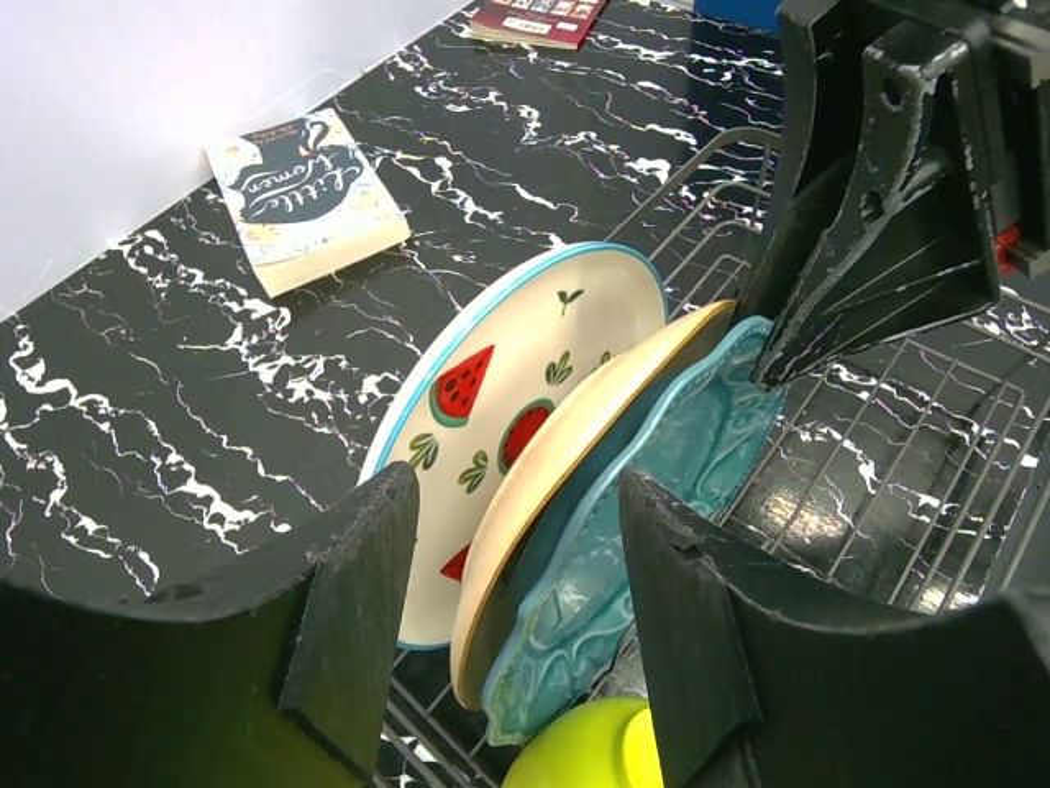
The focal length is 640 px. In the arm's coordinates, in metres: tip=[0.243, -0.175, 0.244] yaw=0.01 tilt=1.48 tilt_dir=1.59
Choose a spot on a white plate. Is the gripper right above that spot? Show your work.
White plate: at (575, 307)
Where the gripper would land: (537, 558)
Gap right in the picture ≈ 0.014 m
Gap up in the picture ≈ 0.120 m
Picture right, in the arm's axes = (cos(yaw), sin(yaw)) = (cos(0.01), sin(0.01)) = (1.000, 0.010)
Picture up, in the arm's axes = (-sin(yaw), cos(yaw)) = (-0.010, 1.000)
Move = gap right × picture right + gap up × picture up = 0.014 × (1.000, 0.010) + 0.120 × (-0.010, 1.000) = (0.013, 0.120) m
Goal = tip + move = (0.243, -0.175) + (0.013, 0.120) = (0.256, -0.055) m
Length of the move = √(0.013² + 0.120²) = 0.121 m
Lined up (within 0.02 m)? 0.121 ≥ 0.02, so no
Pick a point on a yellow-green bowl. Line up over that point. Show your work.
Yellow-green bowl: at (599, 746)
Where the gripper would land: (537, 558)
Gap right in the picture ≈ 0.015 m
Gap up in the picture ≈ -0.040 m
Picture right, in the arm's axes = (cos(yaw), sin(yaw)) = (cos(0.01), sin(0.01)) = (1.000, 0.010)
Picture up, in the arm's axes = (-sin(yaw), cos(yaw)) = (-0.010, 1.000)
Move = gap right × picture right + gap up × picture up = 0.015 × (1.000, 0.010) + (-0.040) × (-0.010, 1.000) = (0.015, -0.040) m
Goal = tip + move = (0.243, -0.175) + (0.015, -0.040) = (0.258, -0.215) m
Length of the move = √(0.015² + (-0.040)²) = 0.043 m
Lined up before moving (within 0.02 m)? 0.043 ≥ 0.02, so no
